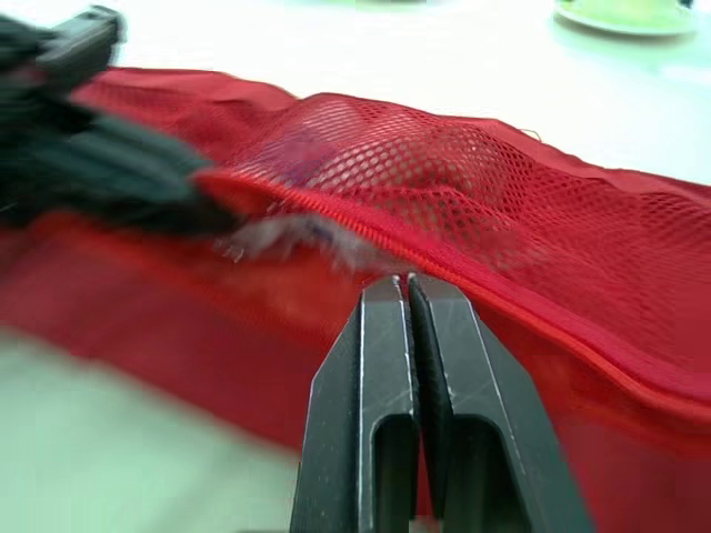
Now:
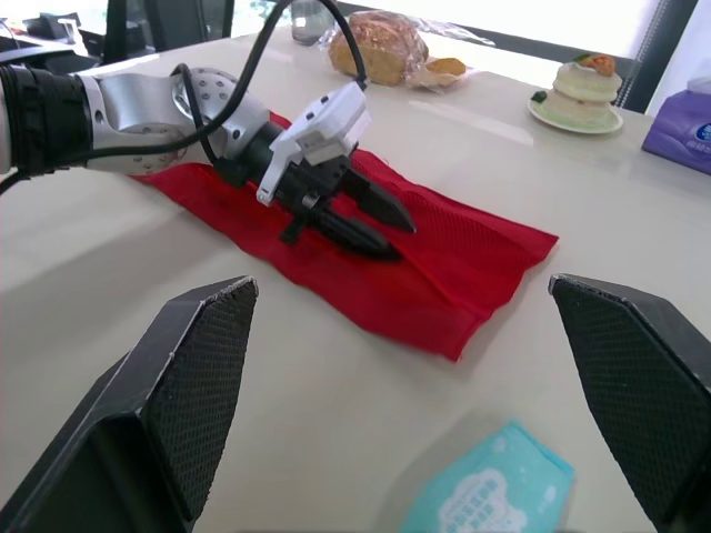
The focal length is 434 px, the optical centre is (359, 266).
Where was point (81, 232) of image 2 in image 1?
out of view
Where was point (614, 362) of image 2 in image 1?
on the gripper
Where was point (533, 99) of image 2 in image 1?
out of view
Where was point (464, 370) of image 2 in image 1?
out of view
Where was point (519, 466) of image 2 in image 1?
out of view
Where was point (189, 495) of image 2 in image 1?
on the gripper
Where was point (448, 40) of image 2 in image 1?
out of view
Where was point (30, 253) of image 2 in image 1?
out of view
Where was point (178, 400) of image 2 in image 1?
on the gripper
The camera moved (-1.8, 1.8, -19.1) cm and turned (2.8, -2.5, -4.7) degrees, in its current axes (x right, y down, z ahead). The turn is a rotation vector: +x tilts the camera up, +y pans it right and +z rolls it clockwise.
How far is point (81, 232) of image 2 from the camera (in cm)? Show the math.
Match in image 1: out of view, so can't triangulate
Estimated depth ≈ 35.5 cm
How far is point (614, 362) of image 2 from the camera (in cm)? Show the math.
Match in image 1: it moves with the camera, so can't triangulate
Estimated depth ≈ 7.8 cm
